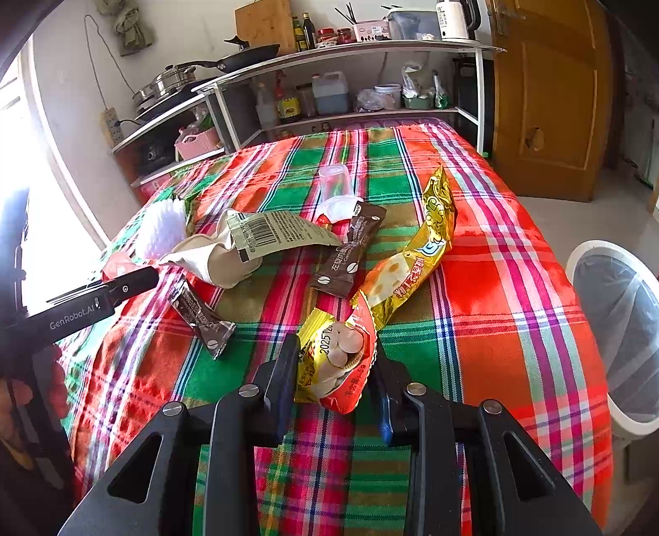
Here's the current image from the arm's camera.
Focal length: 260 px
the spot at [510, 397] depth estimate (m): 0.092
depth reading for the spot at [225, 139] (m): 0.900
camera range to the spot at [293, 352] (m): 0.097
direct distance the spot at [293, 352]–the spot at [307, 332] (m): 0.018
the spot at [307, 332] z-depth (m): 0.115
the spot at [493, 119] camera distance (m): 0.815
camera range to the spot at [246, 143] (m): 0.997
